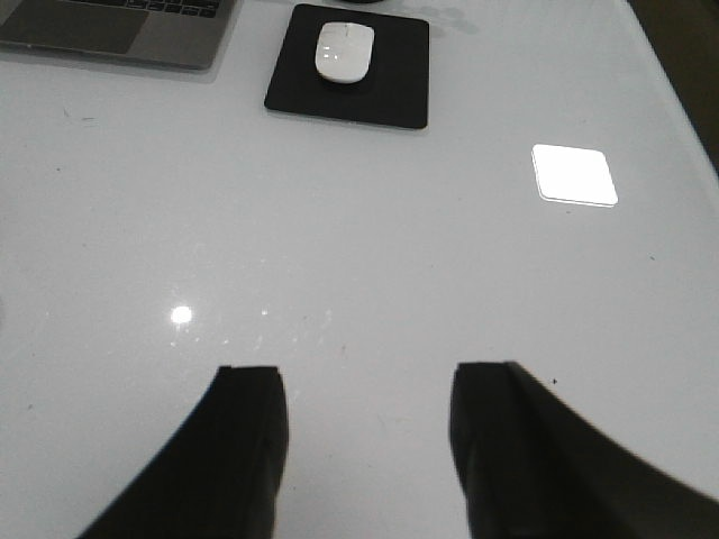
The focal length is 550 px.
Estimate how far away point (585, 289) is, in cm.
44.3
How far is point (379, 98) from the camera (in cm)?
56.9
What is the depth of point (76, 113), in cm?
51.5
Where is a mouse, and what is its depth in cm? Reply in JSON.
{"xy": [343, 53], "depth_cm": 57.7}
